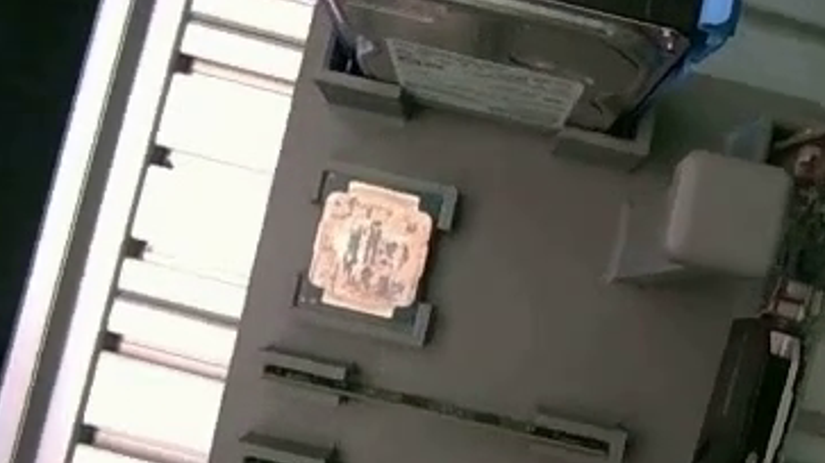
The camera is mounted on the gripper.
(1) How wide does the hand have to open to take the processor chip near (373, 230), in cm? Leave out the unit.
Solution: 4.3
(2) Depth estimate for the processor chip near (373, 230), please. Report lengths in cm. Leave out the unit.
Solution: 35.0
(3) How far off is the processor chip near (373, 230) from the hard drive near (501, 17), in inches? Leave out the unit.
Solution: 5.5
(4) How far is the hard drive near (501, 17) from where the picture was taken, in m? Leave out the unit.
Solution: 0.228
